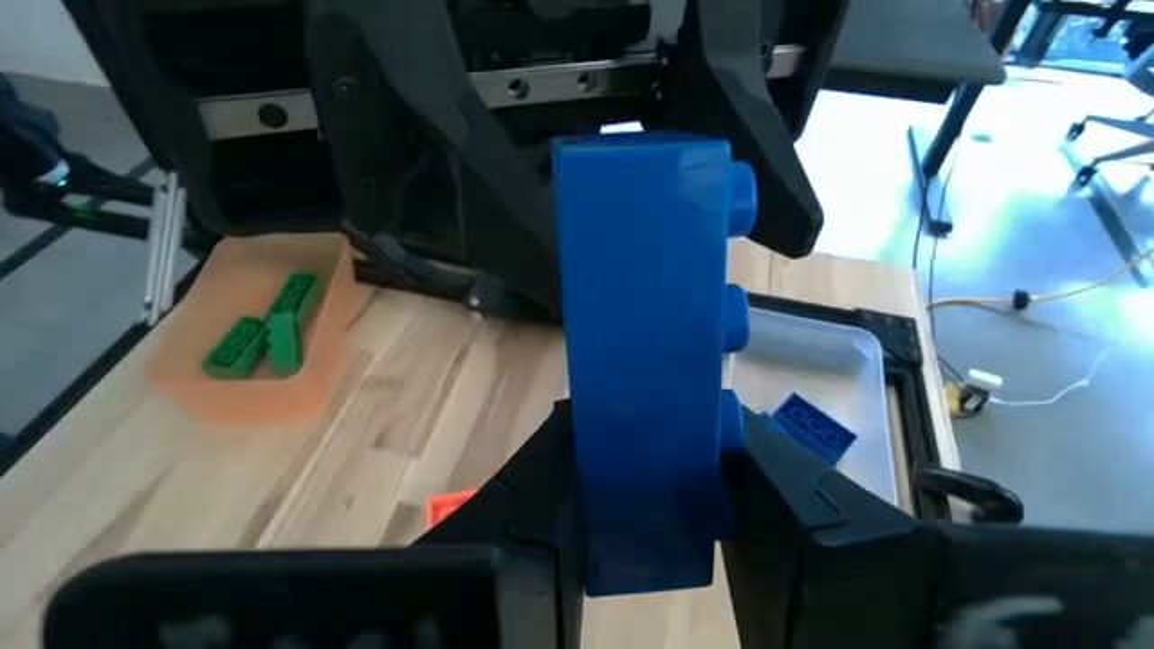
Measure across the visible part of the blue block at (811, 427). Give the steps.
True size ≈ 5.9 cm
Opposite edges: (782, 406), (844, 451)
Apparent size = √((844 − 782)² + (451 − 406)²) = 77 px
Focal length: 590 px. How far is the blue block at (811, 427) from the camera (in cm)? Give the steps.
Distance from the camera = focal length × true size ÷ apparent size = 590 × 5.9 ÷ 77 = 45.2 cm
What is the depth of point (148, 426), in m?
0.50
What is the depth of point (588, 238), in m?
0.07
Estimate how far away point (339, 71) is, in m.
0.11
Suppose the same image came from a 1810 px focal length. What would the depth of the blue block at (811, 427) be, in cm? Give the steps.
Distance from the camera = focal length × true size ÷ apparent size = 1810 × 5.9 ÷ 77 = 138.7 cm
